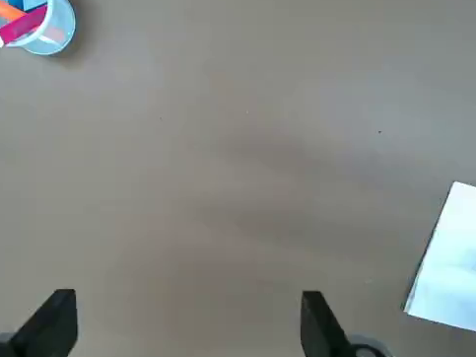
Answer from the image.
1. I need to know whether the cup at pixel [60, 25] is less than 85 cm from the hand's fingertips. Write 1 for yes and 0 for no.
1
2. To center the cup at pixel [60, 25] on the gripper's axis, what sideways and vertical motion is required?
left by 16.6 cm, then up by 18.0 cm
